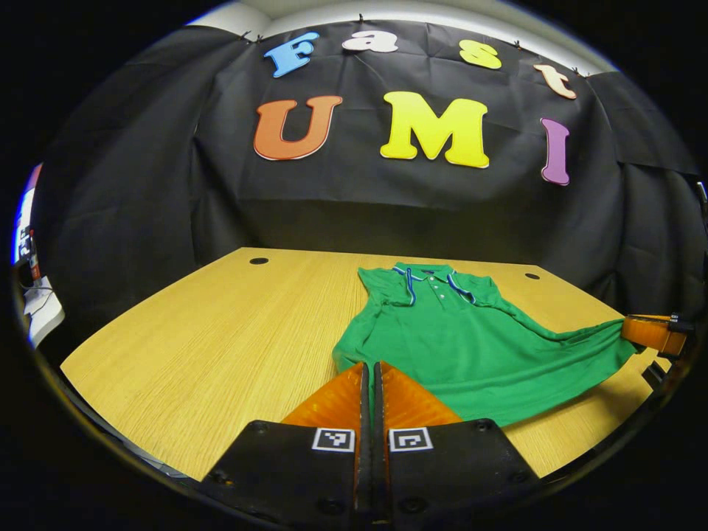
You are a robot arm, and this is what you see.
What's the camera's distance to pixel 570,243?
0.596 m.
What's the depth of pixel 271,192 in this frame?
0.670 m.
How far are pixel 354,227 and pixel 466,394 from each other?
0.577 m.
